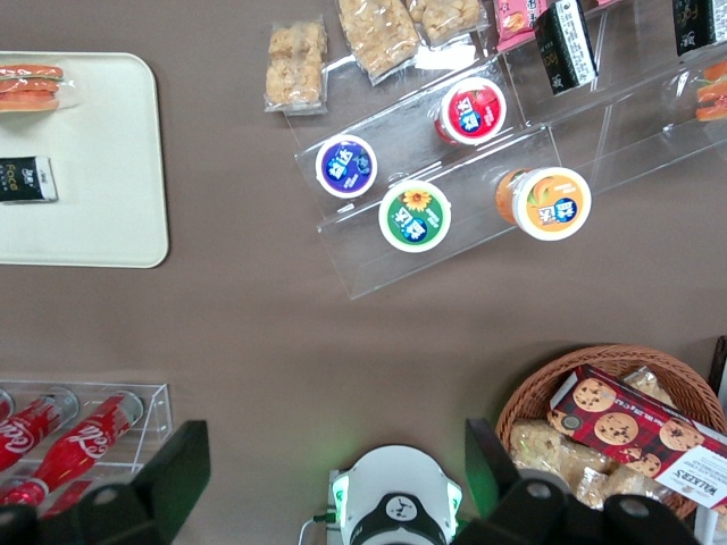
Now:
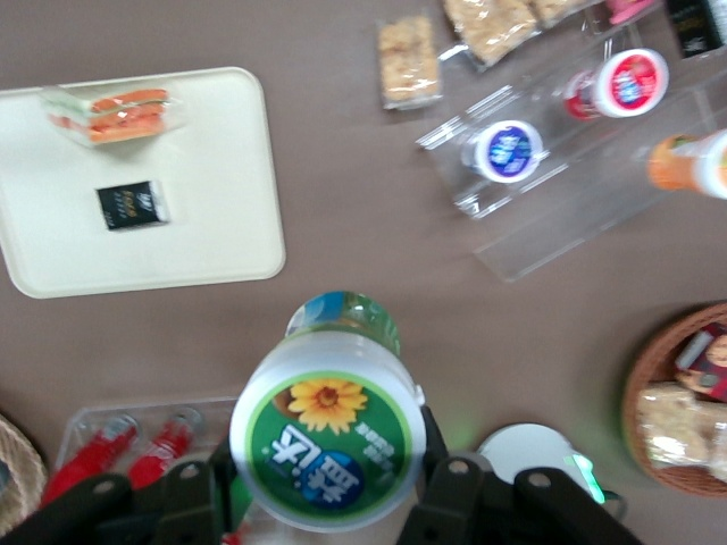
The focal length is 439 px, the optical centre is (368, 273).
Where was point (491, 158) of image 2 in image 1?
[328, 171]
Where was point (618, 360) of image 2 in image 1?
[498, 392]
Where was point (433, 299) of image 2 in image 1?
[314, 308]
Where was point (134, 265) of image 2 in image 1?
[19, 239]
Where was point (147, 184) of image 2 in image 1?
[33, 160]
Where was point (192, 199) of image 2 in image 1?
[81, 180]
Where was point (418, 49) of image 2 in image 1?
[304, 55]
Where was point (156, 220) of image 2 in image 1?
[39, 197]
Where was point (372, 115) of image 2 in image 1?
[261, 116]
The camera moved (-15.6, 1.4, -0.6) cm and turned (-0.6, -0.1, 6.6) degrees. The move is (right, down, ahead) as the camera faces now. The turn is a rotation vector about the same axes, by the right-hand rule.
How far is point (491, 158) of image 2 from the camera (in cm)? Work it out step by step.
Match in image 1: (328, 171)
Lens distortion: small
Corrected for the turn = (328, 171) rotated by (0.6, 0.1, -6.6) degrees = (317, 171)
Parallax in x = 317 − 491 = -174 px
Pixels from centre = 317 − 368 = -51 px
Depth = (focal length × move right − pixels from centre × move ahead) / parallax = (439 × (-15.6) − (-51) × (-0.6)) / (-174) = (-6848.4 − 30.6) / (-174) = -6879 / (-174) = 39.5 cm
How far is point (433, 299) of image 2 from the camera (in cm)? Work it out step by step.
Match in image 1: (314, 308)
Lens distortion: small
Corrected for the turn = (314, 308) rotated by (0.6, 0.1, -6.6) degrees = (319, 309)
Parallax in x = 319 − 433 = -114 px
Pixels from centre = 319 − 368 = -49 px
Depth = (focal length × move right − pixels from centre × move ahead) / parallax = (439 × (-15.6) − (-49) × (-0.6)) / (-114) = (-6848.4 − 29.4) / (-114) = -6877.8 / (-114) = 60.3 cm
